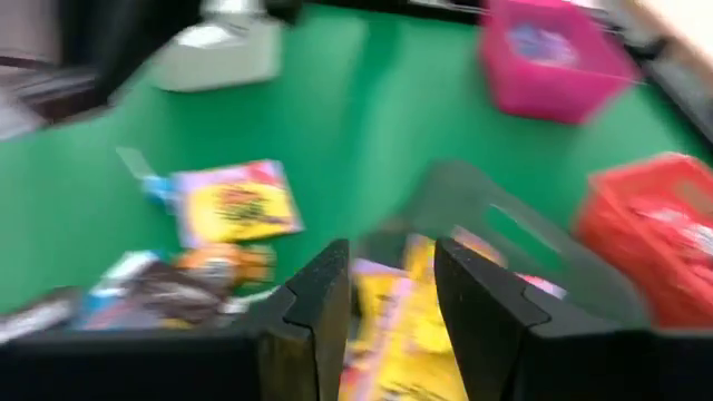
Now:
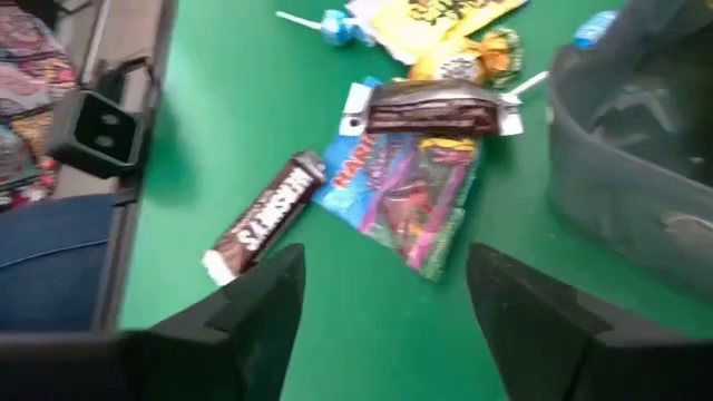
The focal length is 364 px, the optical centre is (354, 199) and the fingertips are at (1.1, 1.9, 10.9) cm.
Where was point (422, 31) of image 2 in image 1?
[217, 223]
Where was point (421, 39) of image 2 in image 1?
[213, 229]
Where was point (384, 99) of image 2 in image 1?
[148, 279]
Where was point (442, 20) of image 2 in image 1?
[235, 222]
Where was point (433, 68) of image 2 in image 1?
[201, 261]
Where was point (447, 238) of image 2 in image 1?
out of view
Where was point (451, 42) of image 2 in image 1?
[225, 247]
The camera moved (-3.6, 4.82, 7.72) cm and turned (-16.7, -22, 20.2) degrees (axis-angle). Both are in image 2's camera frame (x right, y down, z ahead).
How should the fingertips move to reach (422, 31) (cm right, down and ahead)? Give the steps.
Match in image 1: (217, 223)
Lens distortion: small
Corrected for the turn = (217, 223) rotated by (16.7, 22, -20.2) degrees = (358, 138)
Disparity in y = 138 - 31 = 107 px
Pixels from centre = 138 - 199 = -61 px
Depth = (focal length · move down - pixels from centre · move ahead) / disparity = (364 · 4.82 - (-61) · 7.72) / 107 = (1754.48 - (-470.92)) / 107 = 2225.4 / 107 = 20.8 cm
Right of the camera = (x - centre x) · depth / focal length = (422 - 354) · 20.8 / 364 = 3.9 cm
Down from the camera = (y - centre y) · depth / focal length = (31 - 199) · 20.8 / 364 = -9.6 cm
From the fingertips = (right, down, depth) - fingertips = (3.9, -9.6, 20.8) - (1.1, 1.9, 10.9) = (2.8, -11.5, 9.9) cm
Is that point where the fingertips would close? no
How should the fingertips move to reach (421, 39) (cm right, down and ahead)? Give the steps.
Match in image 1: (213, 229)
Lens distortion: small
Corrected for the turn = (213, 229) rotated by (16.7, 22, -20.2) degrees = (356, 145)
Disparity in y = 145 - 39 = 106 px
Pixels from centre = 145 - 199 = -54 px
Depth = (focal length · move down - pixels from centre · move ahead) / disparity = (364 · 4.82 - (-54) · 7.72) / 106 = (1754.48 - (-416.88)) / 106 = 2171.36 / 106 = 20.5 cm
Right of the camera = (x - centre x) · depth / focal length = (421 - 354) · 20.5 / 364 = 3.8 cm
Down from the camera = (y - centre y) · depth / focal length = (39 - 199) · 20.5 / 364 = -9.0 cm
From the fingertips = (right, down, depth) - fingertips = (3.8, -9.0, 20.5) - (1.1, 1.9, 10.9) = (2.7, -10.9, 9.6) cm
Is that point where the fingertips would close? no
